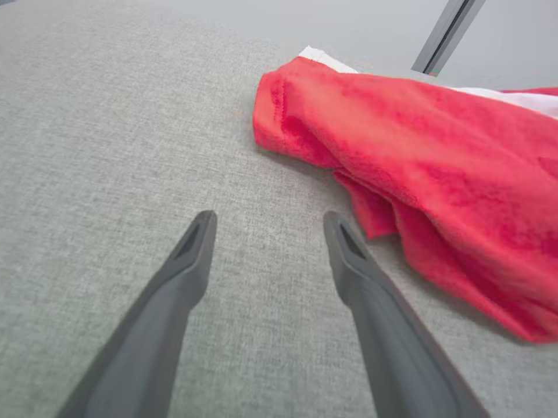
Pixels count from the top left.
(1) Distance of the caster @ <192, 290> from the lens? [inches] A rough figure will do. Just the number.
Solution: can't see any caster
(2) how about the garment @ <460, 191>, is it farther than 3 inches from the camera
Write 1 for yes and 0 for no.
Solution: 1
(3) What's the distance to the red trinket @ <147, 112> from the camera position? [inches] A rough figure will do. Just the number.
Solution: no red trinket in this image
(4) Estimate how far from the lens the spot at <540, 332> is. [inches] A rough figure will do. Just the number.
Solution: 5
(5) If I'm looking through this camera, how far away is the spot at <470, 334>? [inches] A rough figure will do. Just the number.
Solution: 5
